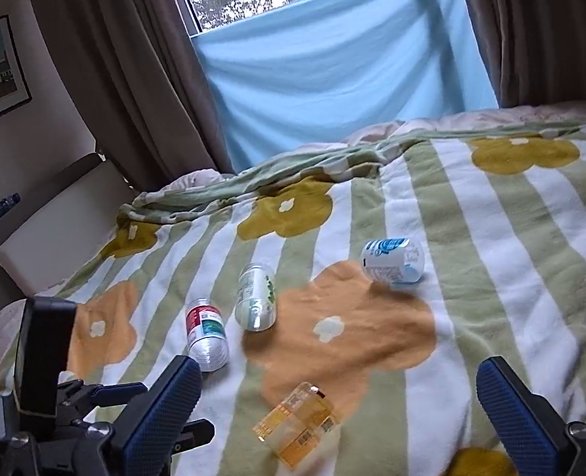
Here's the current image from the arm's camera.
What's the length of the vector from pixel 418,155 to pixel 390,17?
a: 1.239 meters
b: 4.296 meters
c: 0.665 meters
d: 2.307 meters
c
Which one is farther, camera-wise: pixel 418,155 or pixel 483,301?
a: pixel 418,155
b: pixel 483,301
a
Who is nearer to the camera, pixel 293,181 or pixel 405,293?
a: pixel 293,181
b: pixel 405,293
b
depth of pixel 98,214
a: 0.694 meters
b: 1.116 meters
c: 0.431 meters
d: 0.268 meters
b
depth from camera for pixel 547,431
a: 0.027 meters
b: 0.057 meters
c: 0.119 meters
b
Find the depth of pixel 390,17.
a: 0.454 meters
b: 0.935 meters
b
